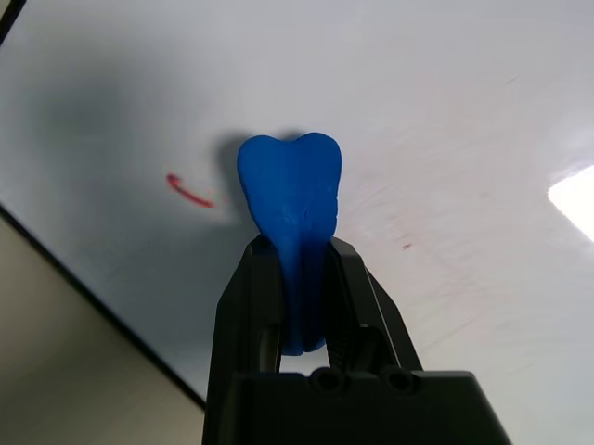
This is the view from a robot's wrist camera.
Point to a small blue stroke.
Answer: not in view
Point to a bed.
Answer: not in this picture
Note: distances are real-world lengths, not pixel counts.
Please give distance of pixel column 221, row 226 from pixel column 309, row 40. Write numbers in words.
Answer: seven centimetres
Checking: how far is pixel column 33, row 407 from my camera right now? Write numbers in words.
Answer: fifteen centimetres
